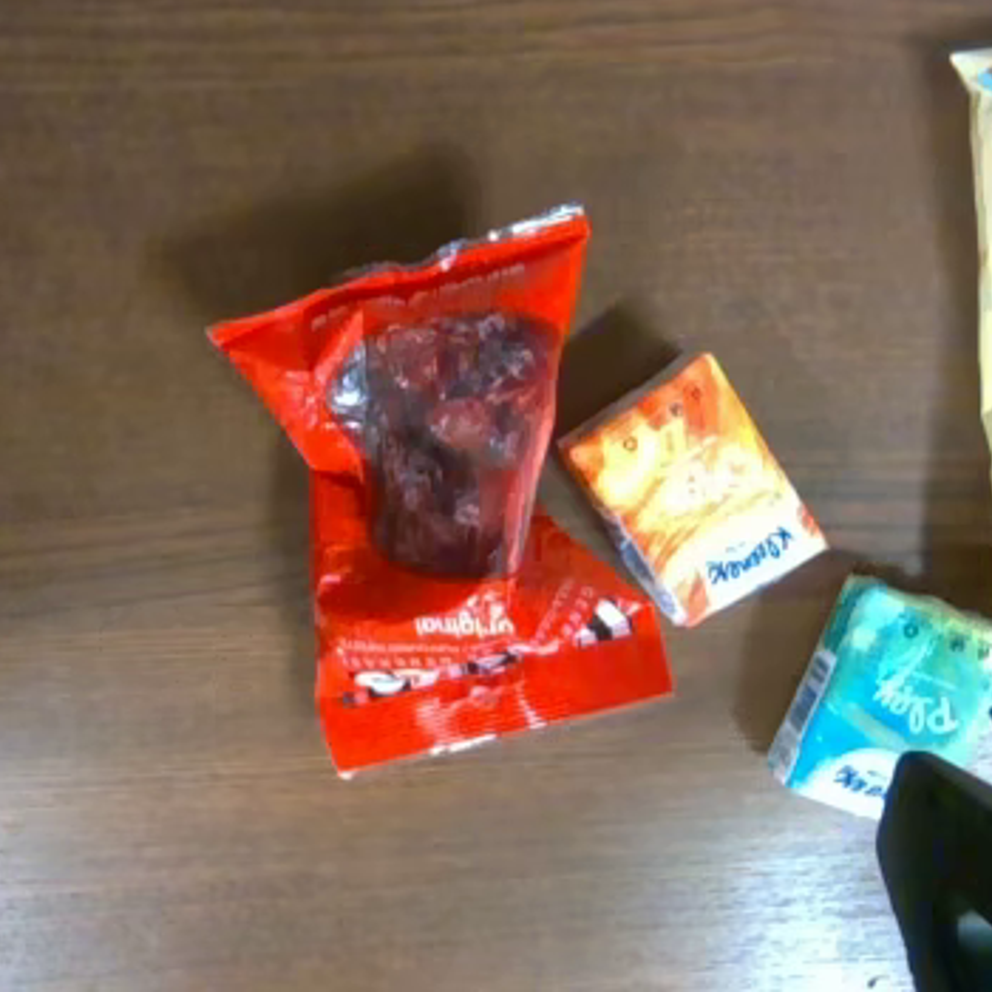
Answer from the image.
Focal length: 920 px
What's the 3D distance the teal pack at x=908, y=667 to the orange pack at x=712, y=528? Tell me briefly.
8.0 centimeters or so.
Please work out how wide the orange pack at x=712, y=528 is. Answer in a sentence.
It measures about 5.4 centimeters.
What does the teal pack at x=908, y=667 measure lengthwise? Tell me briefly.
7.6 centimeters.
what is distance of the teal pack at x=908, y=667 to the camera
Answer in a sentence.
Its depth is about 29.7 centimeters.
